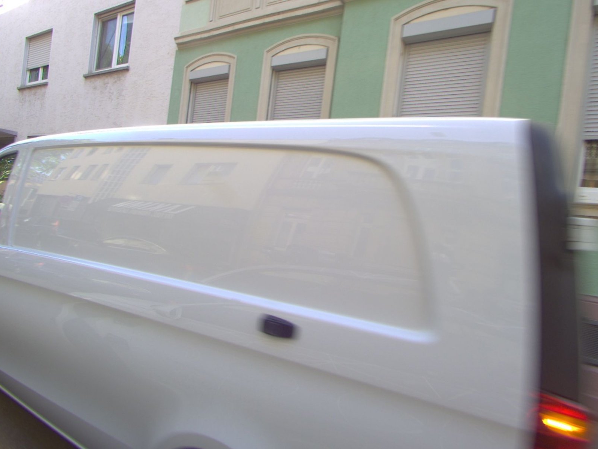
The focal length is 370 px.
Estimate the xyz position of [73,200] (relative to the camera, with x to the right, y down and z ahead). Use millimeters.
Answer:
(-1124, -112, 1857)

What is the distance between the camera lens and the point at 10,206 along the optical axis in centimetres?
223

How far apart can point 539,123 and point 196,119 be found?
1067 millimetres

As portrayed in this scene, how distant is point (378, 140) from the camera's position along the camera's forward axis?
3.75 feet

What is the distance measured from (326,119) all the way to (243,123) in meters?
0.29

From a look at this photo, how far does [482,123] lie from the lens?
1.10m

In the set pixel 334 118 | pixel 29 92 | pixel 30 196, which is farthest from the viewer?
pixel 29 92

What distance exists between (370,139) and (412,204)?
0.25 m

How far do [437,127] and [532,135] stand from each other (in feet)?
1.25

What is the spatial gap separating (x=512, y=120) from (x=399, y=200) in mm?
402

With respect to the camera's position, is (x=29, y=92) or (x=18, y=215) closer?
(x=18, y=215)

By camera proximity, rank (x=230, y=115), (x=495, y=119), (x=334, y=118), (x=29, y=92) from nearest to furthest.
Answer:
(x=495, y=119) → (x=334, y=118) → (x=230, y=115) → (x=29, y=92)

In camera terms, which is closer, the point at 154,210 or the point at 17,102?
the point at 154,210

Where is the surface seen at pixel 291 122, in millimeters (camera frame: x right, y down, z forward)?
(-26, -346, 1320)

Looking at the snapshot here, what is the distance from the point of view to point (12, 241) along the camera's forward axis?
2152mm

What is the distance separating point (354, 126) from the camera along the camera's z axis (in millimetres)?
1330

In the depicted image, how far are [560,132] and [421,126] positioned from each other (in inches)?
14.9

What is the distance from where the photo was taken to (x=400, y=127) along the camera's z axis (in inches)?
49.6

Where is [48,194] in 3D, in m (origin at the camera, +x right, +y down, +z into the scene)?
(-1.34, -0.15, 2.00)

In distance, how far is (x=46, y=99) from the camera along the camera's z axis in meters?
9.87

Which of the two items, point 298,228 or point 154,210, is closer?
point 298,228

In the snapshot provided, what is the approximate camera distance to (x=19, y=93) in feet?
35.5

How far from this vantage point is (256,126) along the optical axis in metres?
1.46
